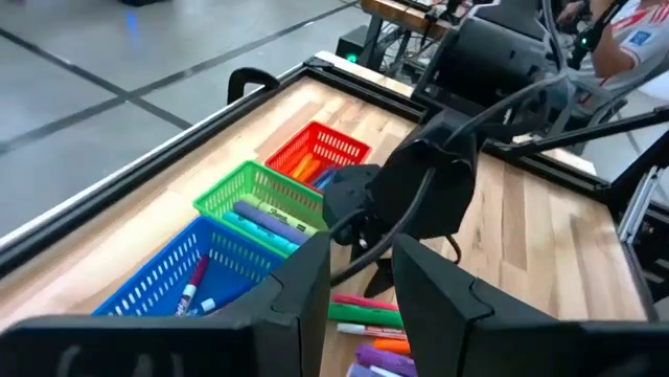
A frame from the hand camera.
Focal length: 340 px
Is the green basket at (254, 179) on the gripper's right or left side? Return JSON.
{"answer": "left"}

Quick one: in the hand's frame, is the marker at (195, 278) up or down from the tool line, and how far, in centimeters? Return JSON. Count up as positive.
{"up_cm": -15}

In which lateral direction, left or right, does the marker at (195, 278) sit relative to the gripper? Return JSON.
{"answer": "left"}

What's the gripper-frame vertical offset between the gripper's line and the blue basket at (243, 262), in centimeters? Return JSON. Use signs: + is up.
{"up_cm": -15}

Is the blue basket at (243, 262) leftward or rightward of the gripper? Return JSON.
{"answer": "left"}

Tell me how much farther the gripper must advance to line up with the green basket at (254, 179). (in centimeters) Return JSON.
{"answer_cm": 35}

